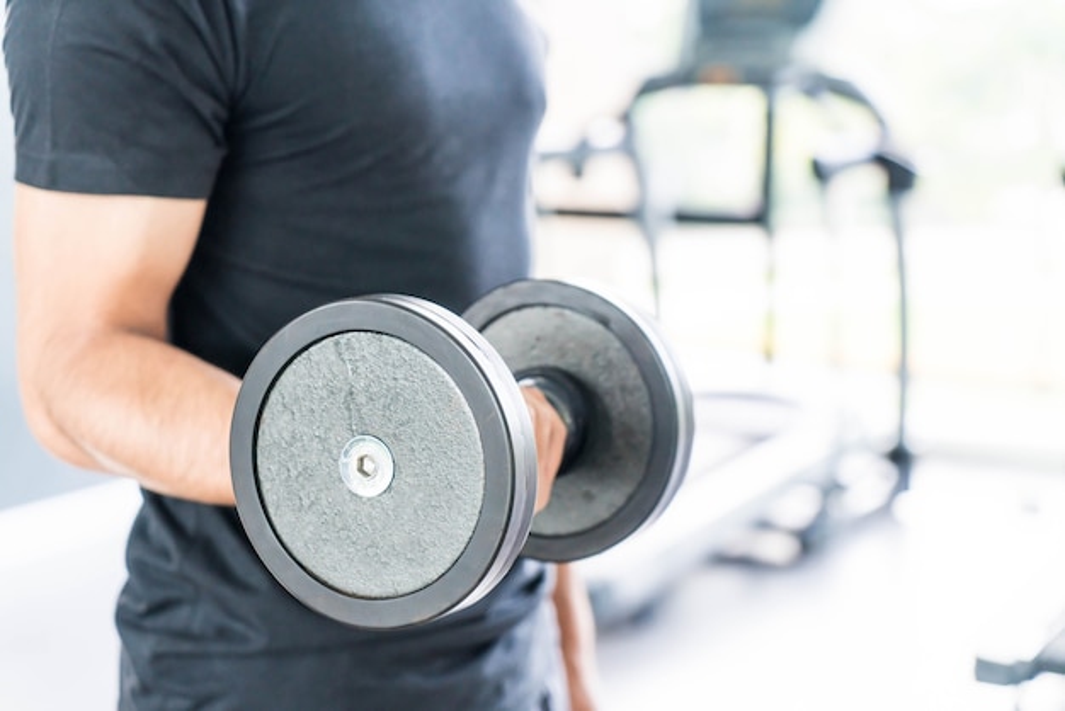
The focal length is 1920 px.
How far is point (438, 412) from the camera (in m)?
1.068
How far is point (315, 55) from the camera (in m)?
1.220
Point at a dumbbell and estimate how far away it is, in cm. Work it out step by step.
Pixel: (448, 444)
Opposite edges: (237, 495), (686, 390)
Apparent size = √((686 - 237)² + (495 - 390)²) = 461 px
Physical size ≈ 26.0 cm
Depth = focal length · physical size / apparent size = 1920 · 26.0 / 461 = 108.3 cm
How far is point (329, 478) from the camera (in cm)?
108.8
